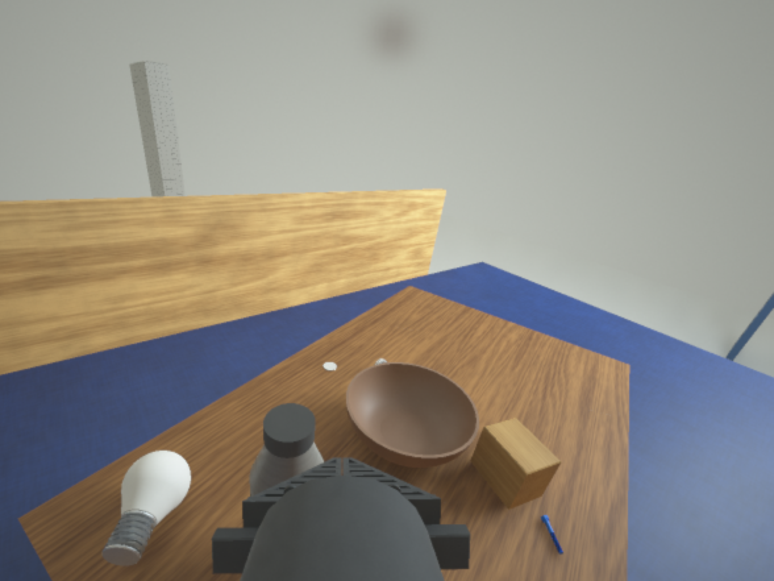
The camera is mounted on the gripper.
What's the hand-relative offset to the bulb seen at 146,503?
left: 14.7 centimetres, down: 7.3 centimetres, forward: 8.5 centimetres

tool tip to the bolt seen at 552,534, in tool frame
right: 18.5 centimetres, down: 12.9 centimetres, forward: 11.8 centimetres

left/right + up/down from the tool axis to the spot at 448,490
right: 10.3 centimetres, down: 11.0 centimetres

